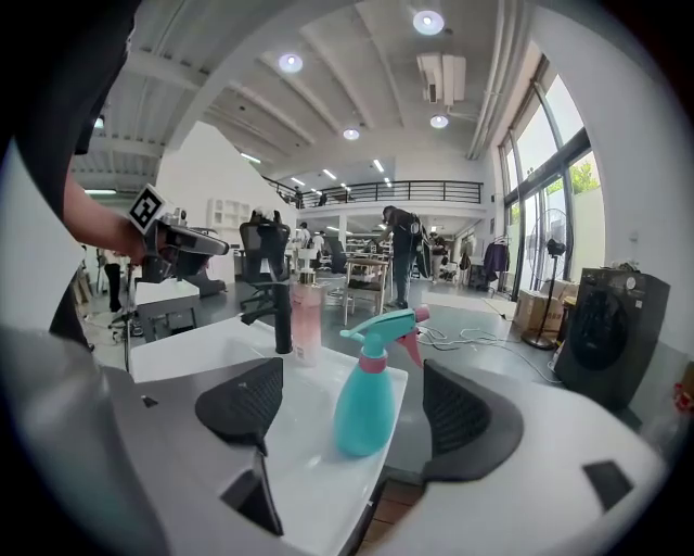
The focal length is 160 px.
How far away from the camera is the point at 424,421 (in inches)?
25.46

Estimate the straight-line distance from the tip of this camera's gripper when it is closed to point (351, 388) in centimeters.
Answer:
10.3

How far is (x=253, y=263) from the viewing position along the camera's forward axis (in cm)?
173.2

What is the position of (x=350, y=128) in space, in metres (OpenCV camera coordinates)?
(0.050, -5.663, 4.893)

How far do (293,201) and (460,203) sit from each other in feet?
26.324

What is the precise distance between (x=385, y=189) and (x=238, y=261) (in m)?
6.265

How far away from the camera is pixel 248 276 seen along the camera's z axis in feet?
5.753

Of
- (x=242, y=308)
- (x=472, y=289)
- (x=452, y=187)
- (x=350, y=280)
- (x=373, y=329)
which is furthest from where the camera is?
(x=452, y=187)

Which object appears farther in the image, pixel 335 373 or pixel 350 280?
pixel 350 280

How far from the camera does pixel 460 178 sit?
5.173 metres

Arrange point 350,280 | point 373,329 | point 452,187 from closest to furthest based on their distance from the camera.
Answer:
point 373,329 → point 350,280 → point 452,187

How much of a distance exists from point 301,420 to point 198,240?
329 millimetres

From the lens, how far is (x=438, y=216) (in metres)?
6.015

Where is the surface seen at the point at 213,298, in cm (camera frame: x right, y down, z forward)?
(-228.3, 30.9, 228.5)

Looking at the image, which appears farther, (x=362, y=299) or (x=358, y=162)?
(x=358, y=162)

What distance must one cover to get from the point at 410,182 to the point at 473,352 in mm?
6696

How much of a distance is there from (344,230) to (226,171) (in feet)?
16.643

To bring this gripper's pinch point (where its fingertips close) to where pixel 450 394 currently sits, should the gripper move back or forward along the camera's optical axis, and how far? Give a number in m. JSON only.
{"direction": "back", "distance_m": 0.052}

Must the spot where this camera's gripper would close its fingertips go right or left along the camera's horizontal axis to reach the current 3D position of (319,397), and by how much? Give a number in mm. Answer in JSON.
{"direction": "left", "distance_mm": 50}

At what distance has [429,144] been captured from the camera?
5274 mm

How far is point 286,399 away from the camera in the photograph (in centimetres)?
25.8

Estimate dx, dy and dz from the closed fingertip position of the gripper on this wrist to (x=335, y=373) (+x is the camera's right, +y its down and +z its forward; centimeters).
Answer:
(-2.5, 16.0, 24.0)

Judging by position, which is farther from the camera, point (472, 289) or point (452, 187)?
point (452, 187)

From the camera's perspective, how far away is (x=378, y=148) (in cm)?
609.9

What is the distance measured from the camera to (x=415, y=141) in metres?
5.454

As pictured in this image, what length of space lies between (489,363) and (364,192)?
7.488 metres

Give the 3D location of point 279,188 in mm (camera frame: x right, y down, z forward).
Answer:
(-3826, -4971, 7899)
